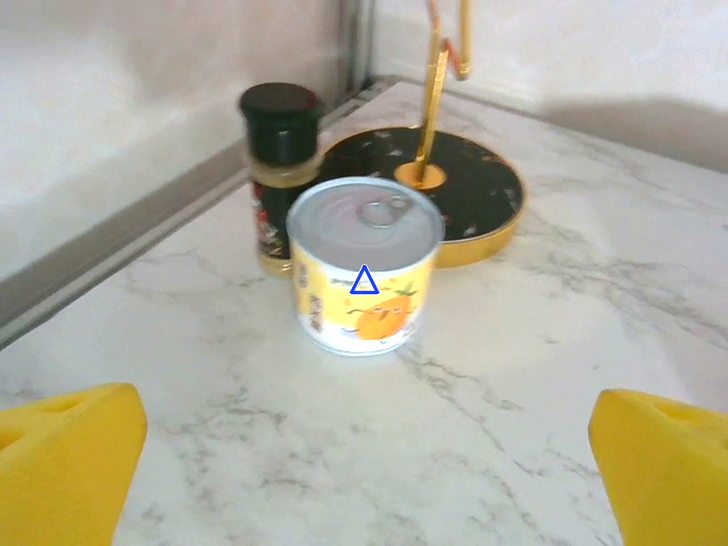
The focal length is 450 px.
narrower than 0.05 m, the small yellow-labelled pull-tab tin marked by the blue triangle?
no
